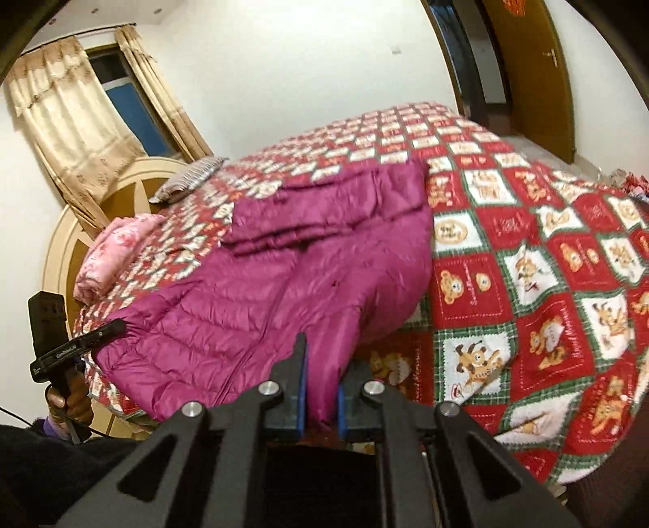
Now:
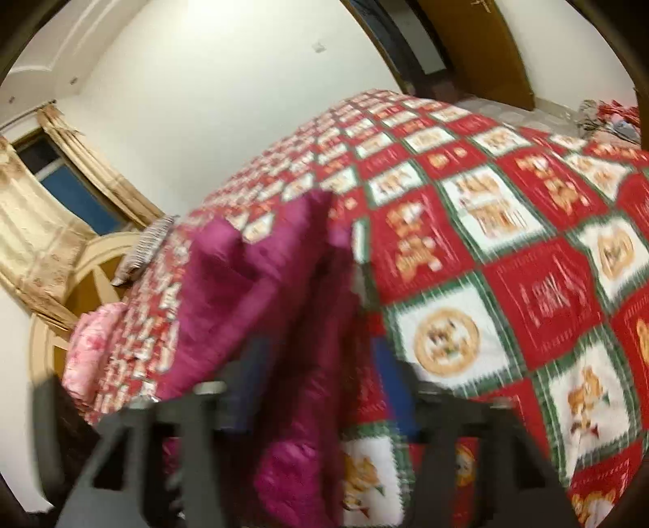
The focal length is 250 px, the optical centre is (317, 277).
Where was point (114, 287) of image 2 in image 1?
[150, 205]
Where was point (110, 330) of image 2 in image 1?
[143, 234]
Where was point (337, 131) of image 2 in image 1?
[398, 125]
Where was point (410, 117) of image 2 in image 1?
[457, 131]
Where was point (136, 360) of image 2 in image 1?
[182, 250]
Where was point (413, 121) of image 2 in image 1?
[458, 134]
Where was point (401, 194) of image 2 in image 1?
[437, 171]
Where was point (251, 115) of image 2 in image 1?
[318, 90]
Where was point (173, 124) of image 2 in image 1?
[244, 76]
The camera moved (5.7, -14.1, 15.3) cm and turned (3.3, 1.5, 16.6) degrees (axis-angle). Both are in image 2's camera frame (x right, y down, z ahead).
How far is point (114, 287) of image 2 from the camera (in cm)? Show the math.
Match in image 1: (150, 205)
Lens distortion: too large to triangulate
Estimated depth: about 131.0 cm
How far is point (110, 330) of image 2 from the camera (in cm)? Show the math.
Match in image 1: (143, 234)
Lens distortion: too large to triangulate
Estimated depth: about 85.2 cm
